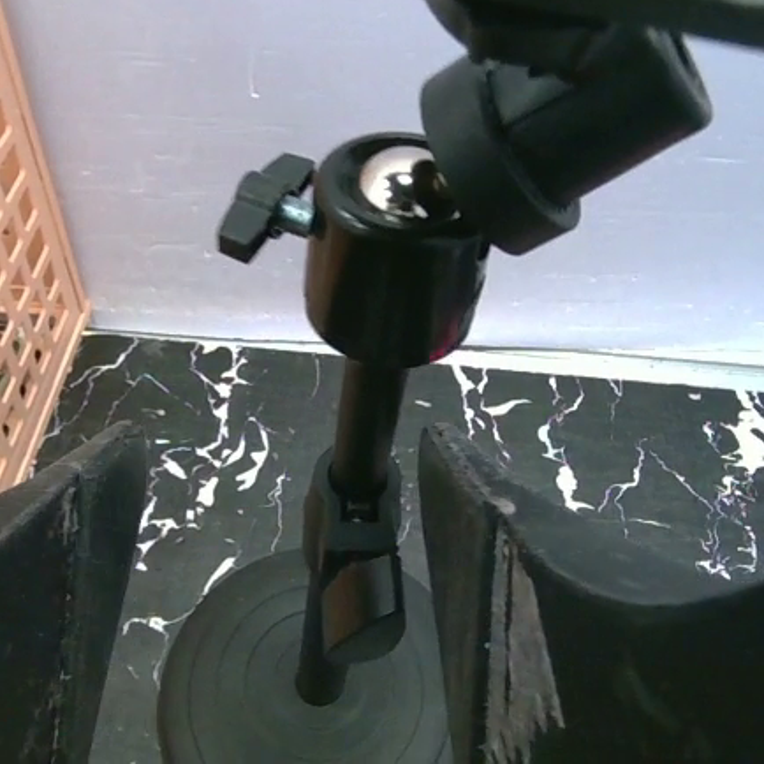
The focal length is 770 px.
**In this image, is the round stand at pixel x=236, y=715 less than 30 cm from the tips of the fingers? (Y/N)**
Y

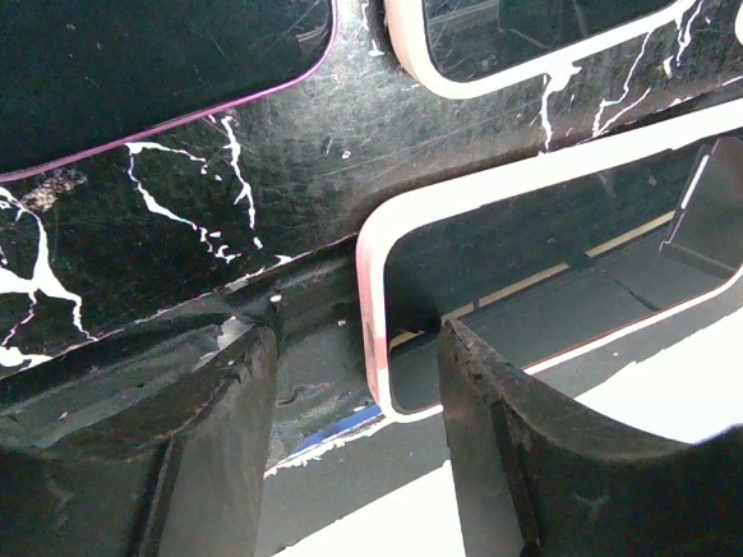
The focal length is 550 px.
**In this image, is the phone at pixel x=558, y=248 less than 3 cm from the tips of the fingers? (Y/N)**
N

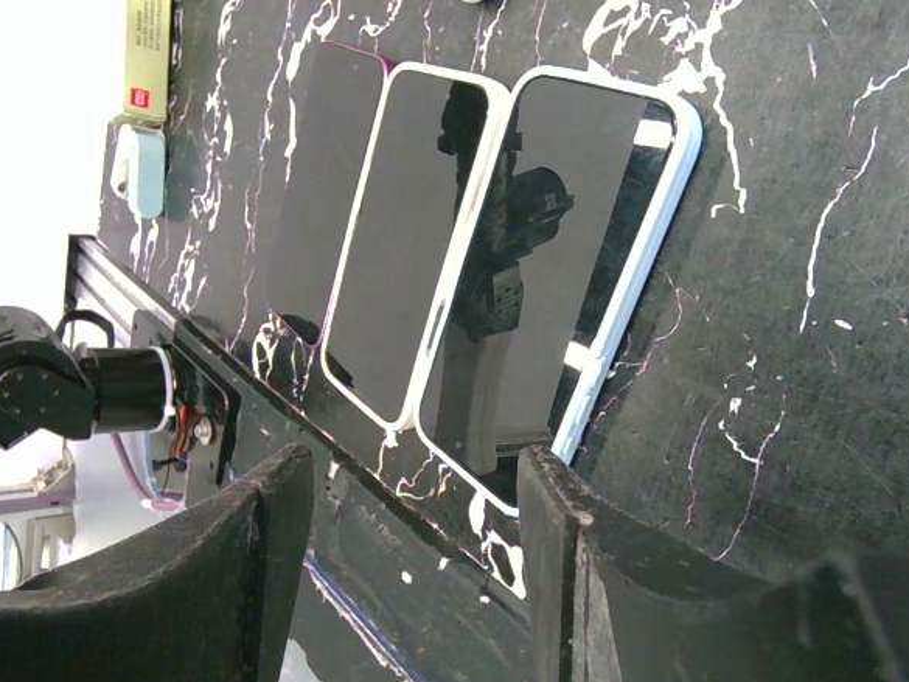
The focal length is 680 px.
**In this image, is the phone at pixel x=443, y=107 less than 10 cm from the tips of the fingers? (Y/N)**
N

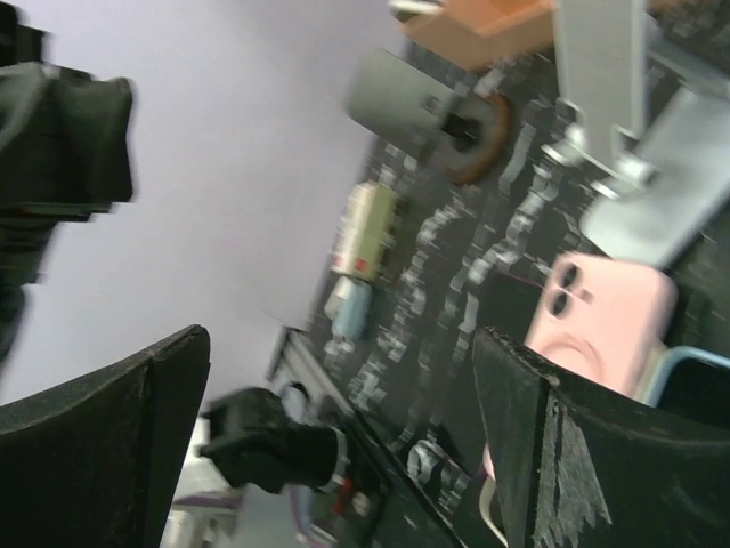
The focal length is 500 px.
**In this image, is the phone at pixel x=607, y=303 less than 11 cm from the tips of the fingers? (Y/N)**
N

